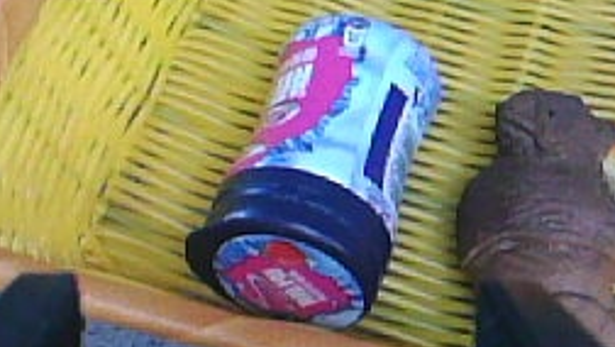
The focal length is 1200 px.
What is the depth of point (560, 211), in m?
0.319
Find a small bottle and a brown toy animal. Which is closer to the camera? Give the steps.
Small bottle: at (294, 245), depth ≈ 28.8 cm
Brown toy animal: at (543, 223), depth ≈ 31.7 cm
Compare the depths: 28.8 < 31.7
Closer: small bottle
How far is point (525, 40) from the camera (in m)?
0.394
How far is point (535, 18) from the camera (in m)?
0.401
